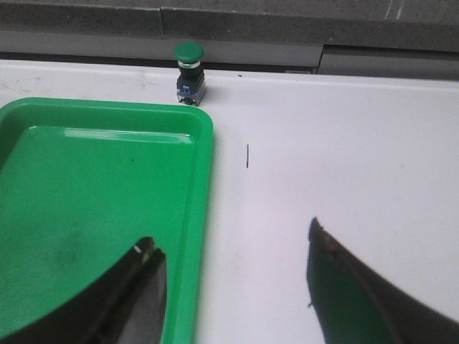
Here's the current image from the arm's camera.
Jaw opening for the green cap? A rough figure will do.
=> ~0.04 metres
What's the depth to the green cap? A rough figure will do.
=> ~0.44 metres
